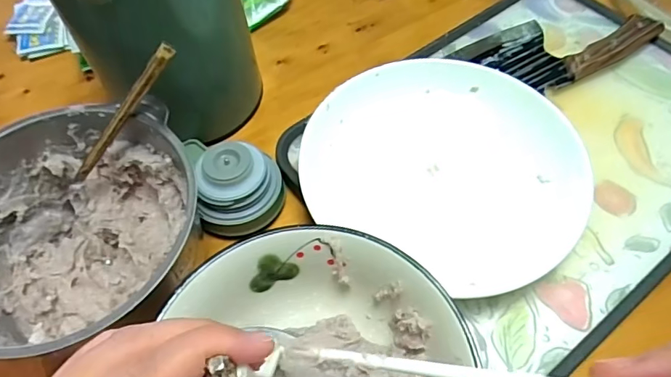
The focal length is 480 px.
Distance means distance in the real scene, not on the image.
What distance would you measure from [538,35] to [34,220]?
0.479 meters

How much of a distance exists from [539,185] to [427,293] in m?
0.152

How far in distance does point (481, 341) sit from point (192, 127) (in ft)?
0.976

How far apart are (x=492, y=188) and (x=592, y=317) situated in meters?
0.115

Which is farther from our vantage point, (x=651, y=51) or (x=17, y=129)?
(x=651, y=51)

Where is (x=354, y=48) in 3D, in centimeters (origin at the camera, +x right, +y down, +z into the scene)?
(2.1, -15.1, 51.5)

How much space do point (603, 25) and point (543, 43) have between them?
7.6cm

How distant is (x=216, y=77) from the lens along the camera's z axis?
0.424 metres

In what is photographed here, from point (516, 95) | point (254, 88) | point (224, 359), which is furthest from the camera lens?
point (254, 88)

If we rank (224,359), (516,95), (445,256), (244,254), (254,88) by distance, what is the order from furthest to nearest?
(254,88) → (516,95) → (445,256) → (244,254) → (224,359)

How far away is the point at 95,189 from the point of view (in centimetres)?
37.3

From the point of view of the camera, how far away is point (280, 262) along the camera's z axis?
31.5 centimetres

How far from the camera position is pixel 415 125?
41.7 centimetres

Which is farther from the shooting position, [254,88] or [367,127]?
[254,88]

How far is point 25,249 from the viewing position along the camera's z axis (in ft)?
1.185

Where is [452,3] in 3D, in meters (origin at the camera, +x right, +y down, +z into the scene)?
(0.132, -0.210, 0.539)

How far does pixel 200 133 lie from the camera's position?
0.438 metres

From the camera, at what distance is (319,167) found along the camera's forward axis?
37.5 cm

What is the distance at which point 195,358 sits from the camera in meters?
0.157

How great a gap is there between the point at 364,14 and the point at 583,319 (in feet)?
1.256

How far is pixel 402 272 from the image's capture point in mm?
294

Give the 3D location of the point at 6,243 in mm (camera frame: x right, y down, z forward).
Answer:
(-247, 42, 358)

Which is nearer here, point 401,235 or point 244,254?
point 244,254
